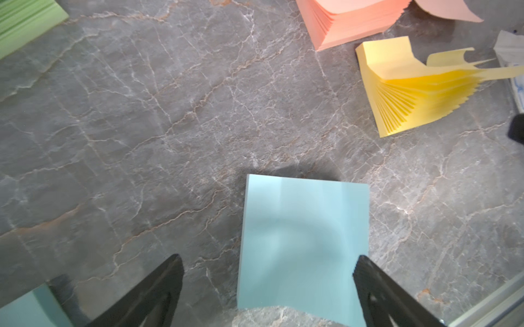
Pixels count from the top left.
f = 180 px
the thin yellow paper at pixel column 415, row 92 approach depth from the gripper tips (mm) ... 75
gripper-frame up/down to the thin yellow paper at pixel column 415, row 92 (mm; positive means down) ... -71
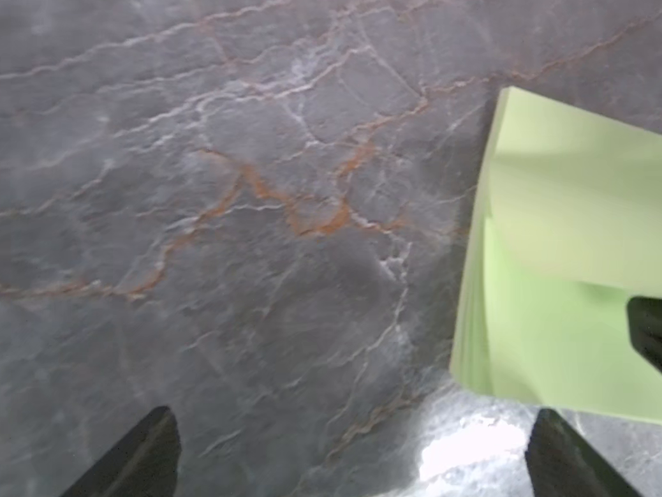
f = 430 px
the thin yellow paper at pixel column 599, row 166 approach depth from the gripper tips (mm) ... 55
gripper-frame up/down to the thin yellow paper at pixel column 599, row 166 (mm; count down as positive) ... -36
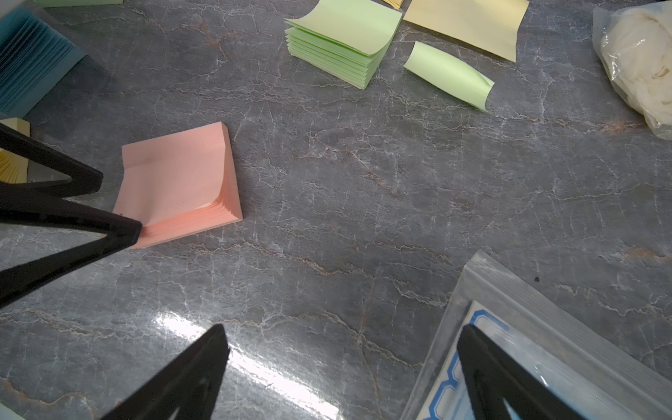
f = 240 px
the green page at pixel column 444, row 70 approach depth from the gripper tips (mm) ... 177
gripper-frame up/down to the green page at pixel column 444, row 70 (mm; use signs: + is down) ... -93
